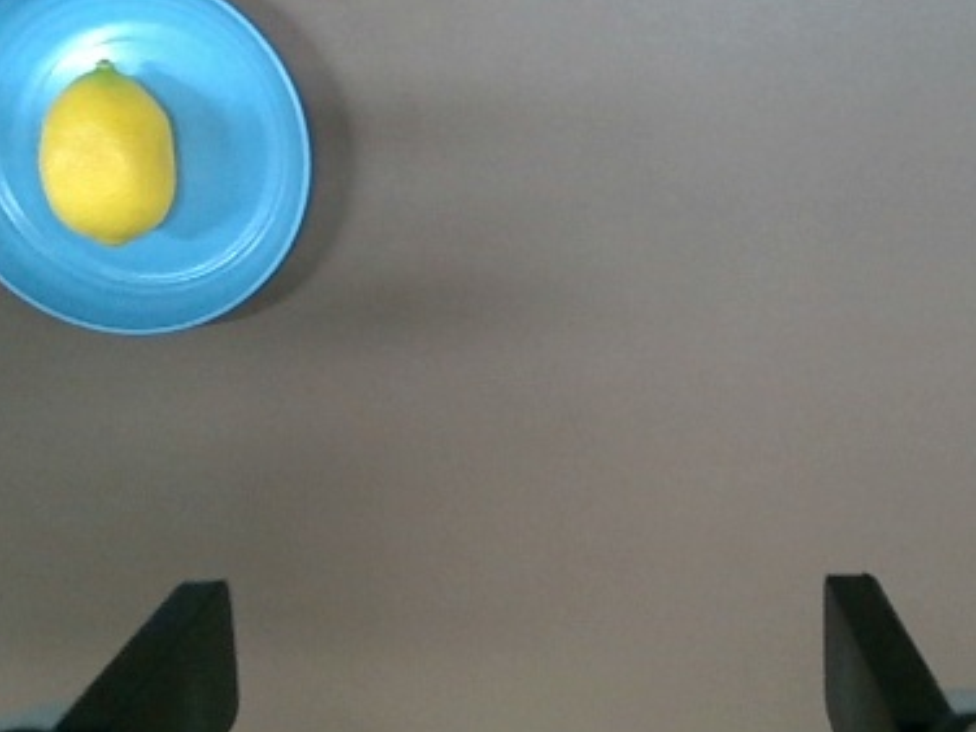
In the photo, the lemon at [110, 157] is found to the left of the gripper.
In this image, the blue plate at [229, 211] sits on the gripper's left.
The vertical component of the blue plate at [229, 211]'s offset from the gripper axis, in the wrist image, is 0.022 metres up.
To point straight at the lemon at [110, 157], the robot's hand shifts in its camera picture up.
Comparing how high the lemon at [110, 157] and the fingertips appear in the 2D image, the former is higher.
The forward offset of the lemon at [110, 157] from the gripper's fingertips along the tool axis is 0.335 metres.
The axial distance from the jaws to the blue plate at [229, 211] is 0.389 metres.
